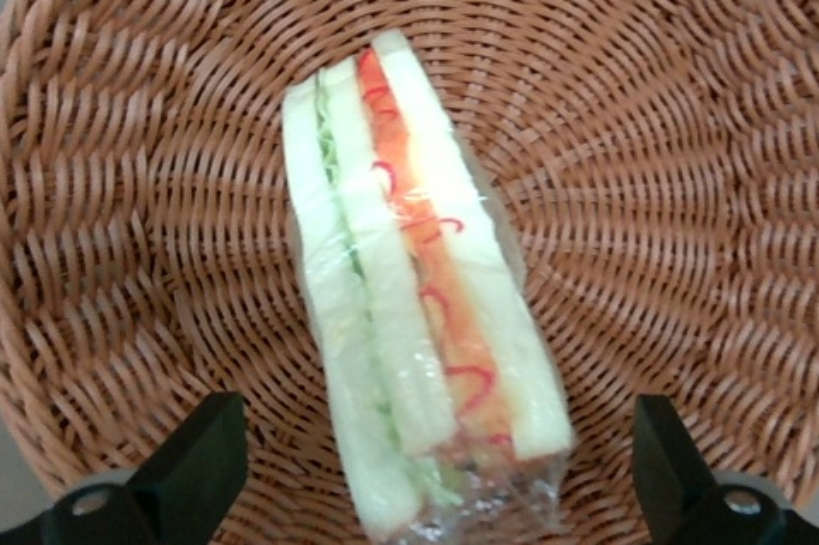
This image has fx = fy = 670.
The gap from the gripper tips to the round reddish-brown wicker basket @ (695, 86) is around 15.5 cm.
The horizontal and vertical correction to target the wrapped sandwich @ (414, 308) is 0.6 cm to the left and 2.7 cm up.
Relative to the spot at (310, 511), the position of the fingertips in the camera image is higher.
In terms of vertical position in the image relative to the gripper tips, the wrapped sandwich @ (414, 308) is further up.
